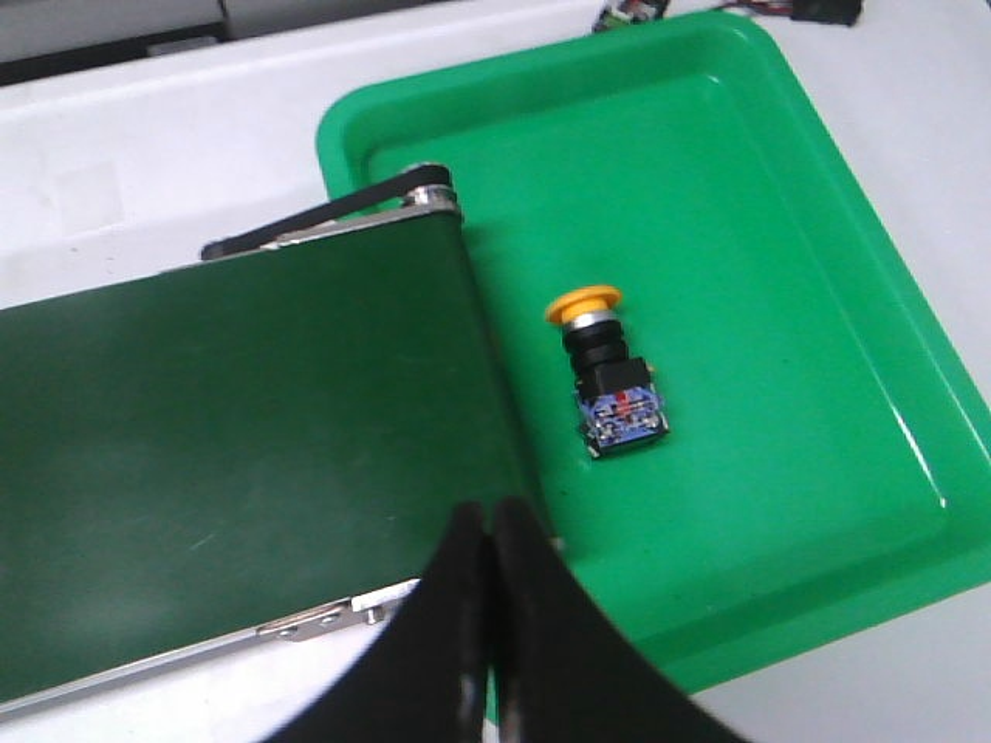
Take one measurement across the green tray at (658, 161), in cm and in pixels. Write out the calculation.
Physical size ≈ 32.3 cm
Edge pixels: (517, 55), (854, 631)
Size in pixels = √((854 − 517)² + (631 − 55)²) = 667 px
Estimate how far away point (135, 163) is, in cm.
41.8
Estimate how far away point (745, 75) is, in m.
0.432
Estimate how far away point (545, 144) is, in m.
0.431
